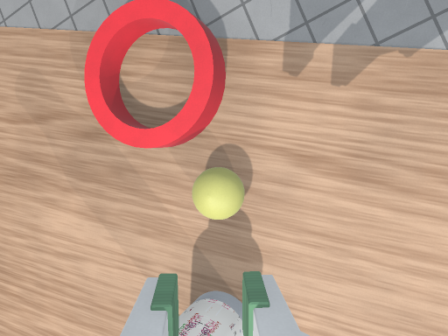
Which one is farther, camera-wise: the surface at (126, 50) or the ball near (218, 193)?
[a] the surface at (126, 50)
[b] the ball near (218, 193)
[a]
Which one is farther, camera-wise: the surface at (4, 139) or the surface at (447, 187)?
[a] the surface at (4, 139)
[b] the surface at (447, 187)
[a]
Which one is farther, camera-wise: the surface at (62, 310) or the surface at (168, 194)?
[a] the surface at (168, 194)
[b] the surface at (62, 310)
[b]
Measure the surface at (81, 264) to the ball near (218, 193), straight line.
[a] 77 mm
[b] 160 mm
[b]
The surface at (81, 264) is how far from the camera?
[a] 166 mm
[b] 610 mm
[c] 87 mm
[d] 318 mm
[d]
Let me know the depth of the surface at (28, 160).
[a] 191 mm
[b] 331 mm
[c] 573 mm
[b]
